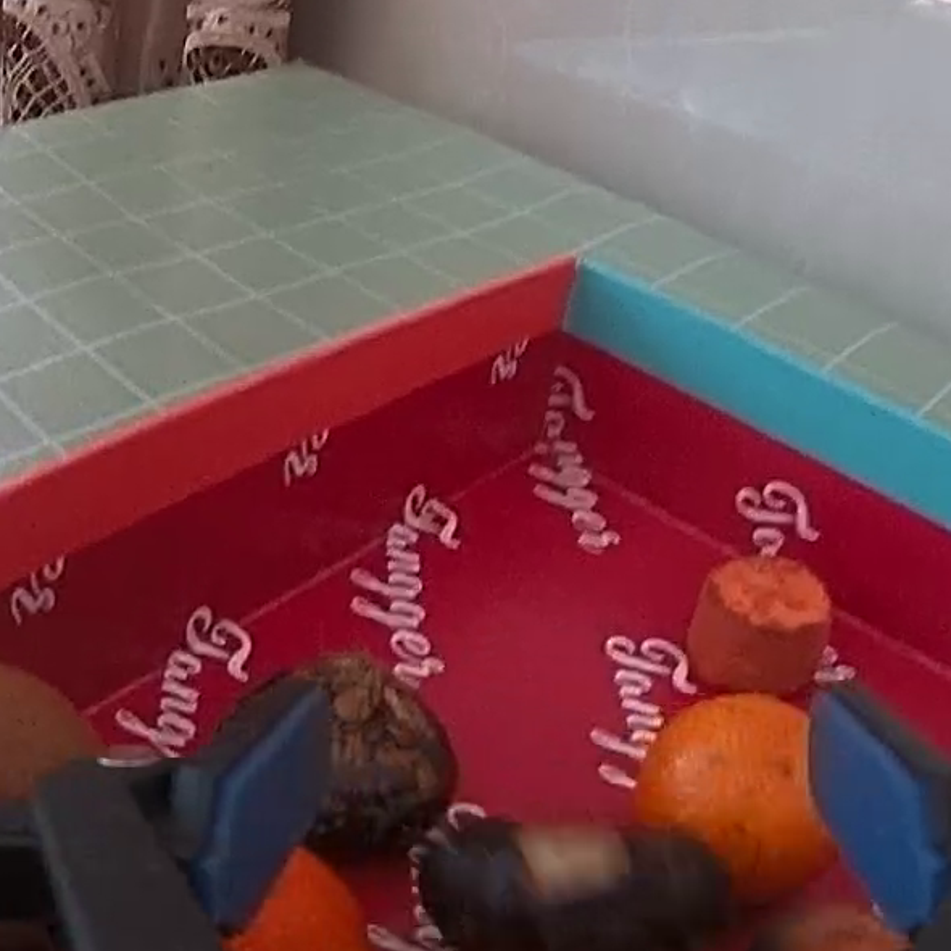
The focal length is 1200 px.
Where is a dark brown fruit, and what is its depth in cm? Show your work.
Location: (389, 748)
Edge pixels: (376, 660), (383, 854)
Apparent span = √((383 − 376)² + (854 − 660)²) = 194 px
Real span ≈ 3.4 cm
Distance = focal length × real span ÷ apparent span = 1200 × 3.4 ÷ 194 = 21.0 cm
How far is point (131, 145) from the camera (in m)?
0.457
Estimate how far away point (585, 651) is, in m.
0.257
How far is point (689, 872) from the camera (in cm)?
17.4
